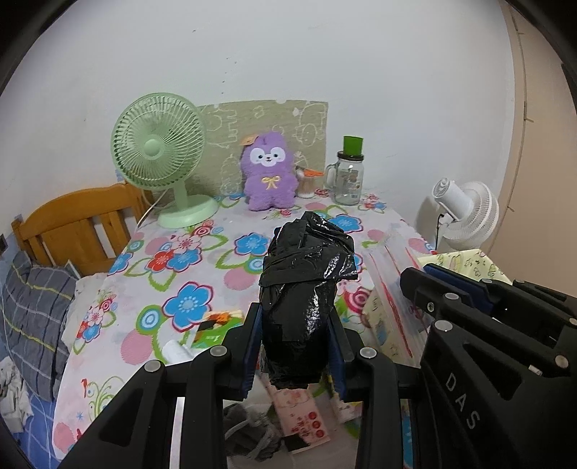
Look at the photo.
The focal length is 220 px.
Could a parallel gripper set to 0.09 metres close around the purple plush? No
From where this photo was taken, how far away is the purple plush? 0.532 metres
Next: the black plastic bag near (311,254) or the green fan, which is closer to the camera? The black plastic bag
